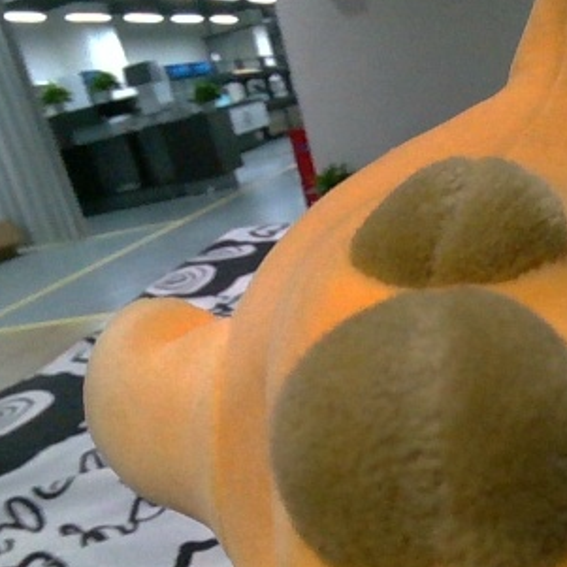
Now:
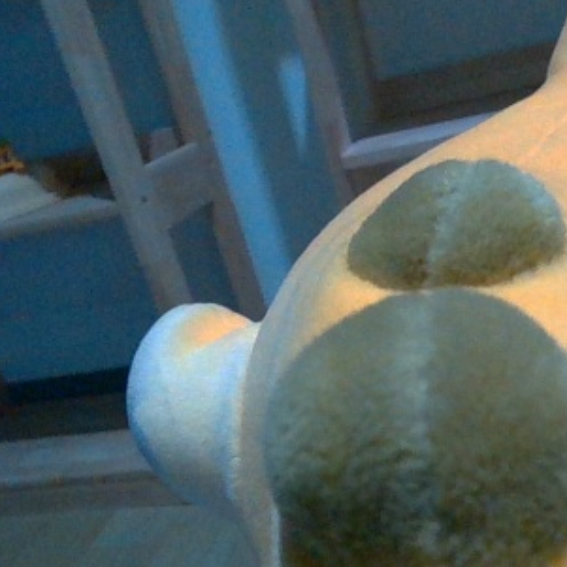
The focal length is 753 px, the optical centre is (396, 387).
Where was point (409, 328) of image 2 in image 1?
moved
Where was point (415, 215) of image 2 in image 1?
moved
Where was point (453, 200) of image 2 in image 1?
moved
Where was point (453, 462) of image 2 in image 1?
moved
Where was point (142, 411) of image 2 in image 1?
moved
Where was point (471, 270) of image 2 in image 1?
moved
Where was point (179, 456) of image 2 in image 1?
moved
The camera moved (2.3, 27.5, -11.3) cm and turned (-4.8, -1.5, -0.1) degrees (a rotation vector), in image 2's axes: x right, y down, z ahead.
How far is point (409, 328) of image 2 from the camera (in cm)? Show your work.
Match in image 1: it moved, so can't triangulate
Estimated depth: about 6.0 cm
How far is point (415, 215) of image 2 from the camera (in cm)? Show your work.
Match in image 1: it moved, so can't triangulate
Estimated depth: about 6.7 cm
